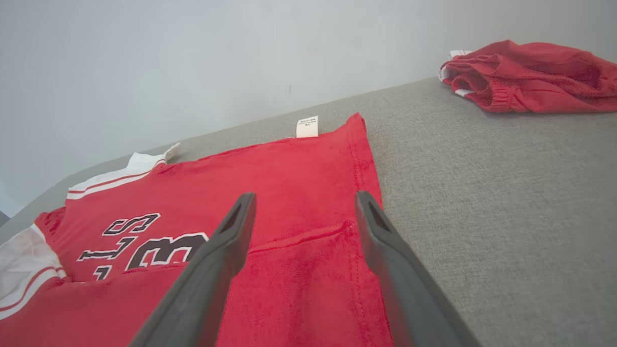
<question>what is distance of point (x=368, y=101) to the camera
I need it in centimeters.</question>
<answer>38 centimeters.</answer>
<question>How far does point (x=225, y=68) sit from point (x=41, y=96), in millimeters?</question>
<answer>531 millimeters.</answer>
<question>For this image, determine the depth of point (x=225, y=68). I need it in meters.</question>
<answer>0.58 meters.</answer>
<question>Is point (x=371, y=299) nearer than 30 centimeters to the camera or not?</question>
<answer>Yes.</answer>
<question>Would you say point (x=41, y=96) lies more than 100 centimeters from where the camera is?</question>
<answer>No.</answer>
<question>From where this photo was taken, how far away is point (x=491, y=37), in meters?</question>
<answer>0.50 meters.</answer>
